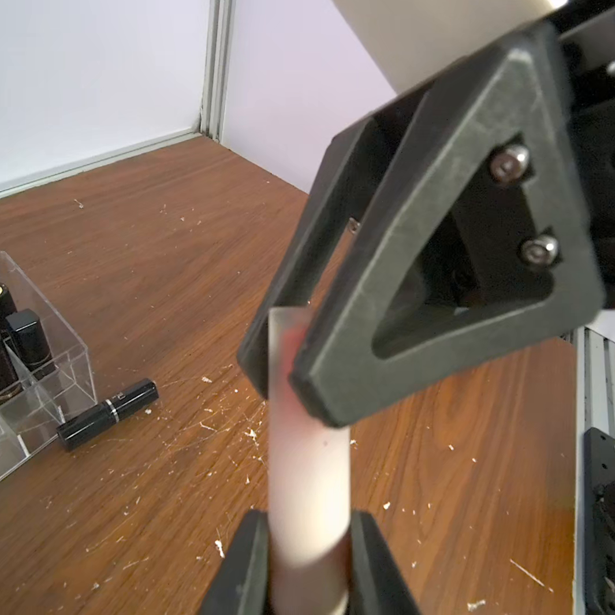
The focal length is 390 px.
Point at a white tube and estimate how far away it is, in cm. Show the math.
Pixel: (309, 450)
Endpoints: (268, 461), (349, 460)
Size in pixels = √((349 − 268)² + (461 − 460)²) = 81 px
True size ≈ 1.7 cm
Depth = focal length × true size / size in pixels = 390 × 1.7 / 81 = 8.2 cm
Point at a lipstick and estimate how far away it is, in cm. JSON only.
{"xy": [120, 406], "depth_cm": 31.4}
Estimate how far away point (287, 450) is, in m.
0.083
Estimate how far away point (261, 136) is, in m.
0.711
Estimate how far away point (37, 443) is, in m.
0.291
